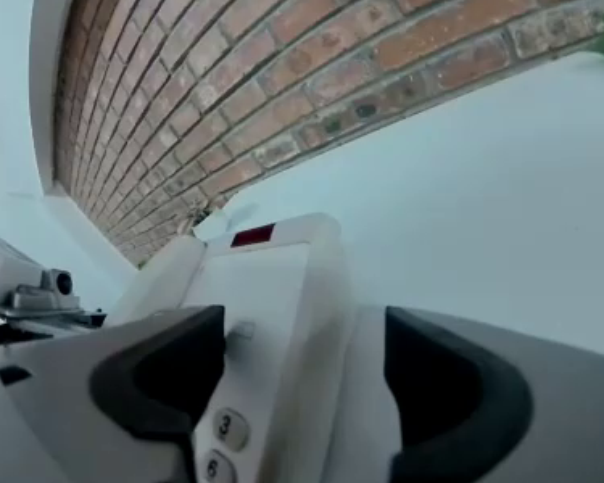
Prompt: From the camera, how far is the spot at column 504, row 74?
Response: Approx. 21.2 centimetres.

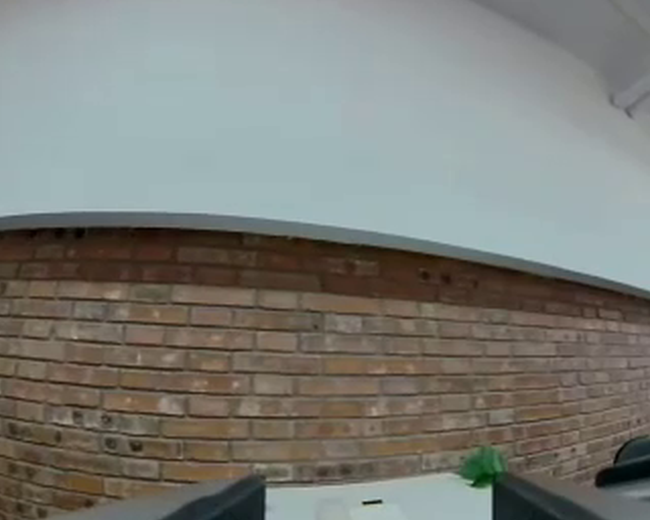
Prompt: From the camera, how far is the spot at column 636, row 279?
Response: Approx. 95.3 centimetres.

